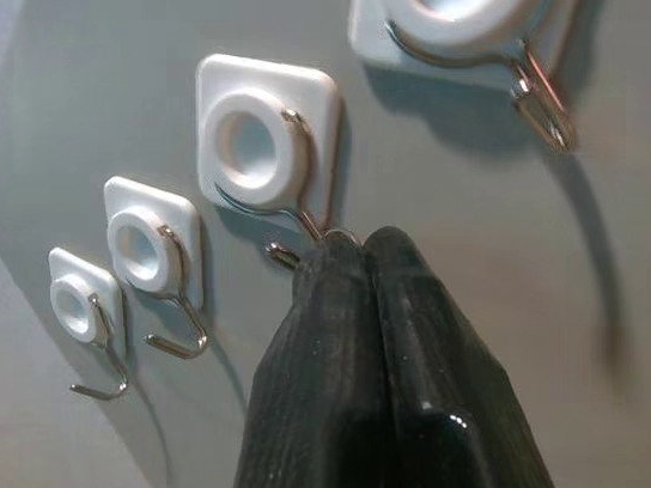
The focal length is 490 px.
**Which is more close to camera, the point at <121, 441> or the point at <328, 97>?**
The point at <328, 97>.

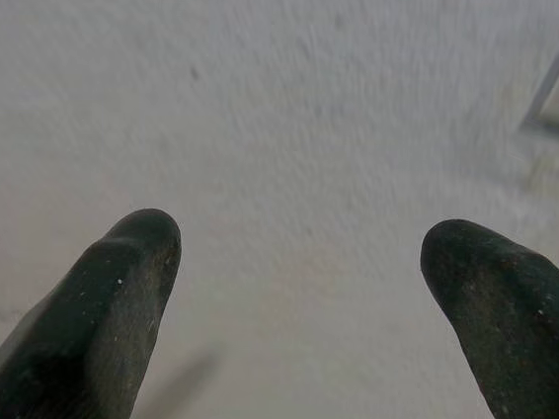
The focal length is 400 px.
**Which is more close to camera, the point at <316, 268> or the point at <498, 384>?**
The point at <498, 384>.

